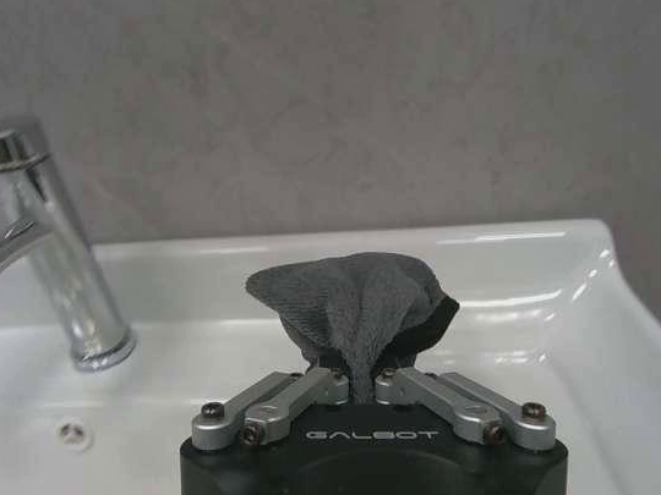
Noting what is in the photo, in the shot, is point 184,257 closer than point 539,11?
No

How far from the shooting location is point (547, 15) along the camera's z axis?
27.8 cm

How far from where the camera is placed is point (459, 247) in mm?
344

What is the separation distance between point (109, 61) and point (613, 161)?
399 millimetres

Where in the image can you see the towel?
(356, 302)

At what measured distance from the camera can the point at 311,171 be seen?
347 mm

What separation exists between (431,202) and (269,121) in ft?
0.486

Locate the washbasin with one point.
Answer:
(558,323)

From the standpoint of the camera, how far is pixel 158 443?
0.310 m

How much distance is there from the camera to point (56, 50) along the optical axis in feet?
0.998

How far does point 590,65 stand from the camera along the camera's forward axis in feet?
0.967

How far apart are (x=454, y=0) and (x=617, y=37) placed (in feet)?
0.390

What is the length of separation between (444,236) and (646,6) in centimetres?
20.7

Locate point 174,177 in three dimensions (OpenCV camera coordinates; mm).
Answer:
(-130, -59, 353)

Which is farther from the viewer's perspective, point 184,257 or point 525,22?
point 184,257

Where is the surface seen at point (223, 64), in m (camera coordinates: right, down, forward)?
(-0.078, -0.135, 0.305)

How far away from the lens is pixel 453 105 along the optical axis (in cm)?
31.4

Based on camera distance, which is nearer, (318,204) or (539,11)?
(539,11)

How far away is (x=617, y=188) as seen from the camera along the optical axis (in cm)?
34.6
